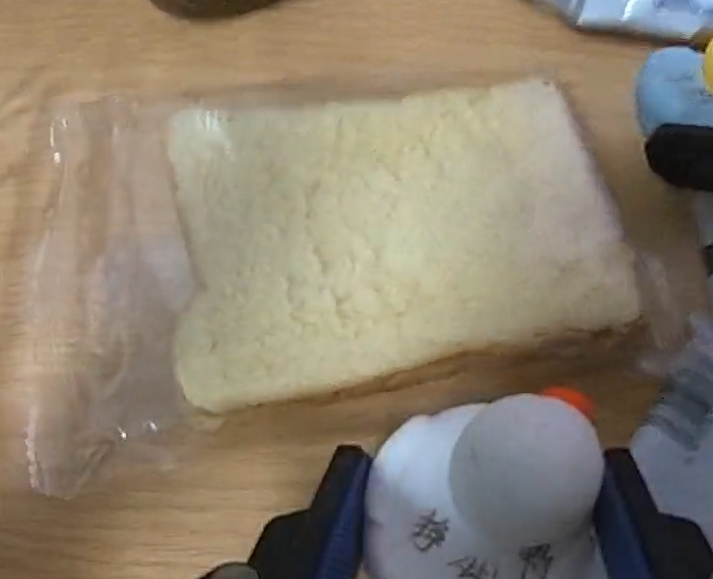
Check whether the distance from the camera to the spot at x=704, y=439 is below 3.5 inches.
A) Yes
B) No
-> B
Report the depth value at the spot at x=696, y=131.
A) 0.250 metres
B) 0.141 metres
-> B
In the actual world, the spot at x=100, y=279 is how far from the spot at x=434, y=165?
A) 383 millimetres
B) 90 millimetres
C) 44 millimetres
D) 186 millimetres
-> B
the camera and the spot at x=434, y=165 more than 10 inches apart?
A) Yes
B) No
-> B
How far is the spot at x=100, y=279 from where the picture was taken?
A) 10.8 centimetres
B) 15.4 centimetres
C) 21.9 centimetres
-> B
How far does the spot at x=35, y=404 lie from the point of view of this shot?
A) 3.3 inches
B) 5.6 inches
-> B
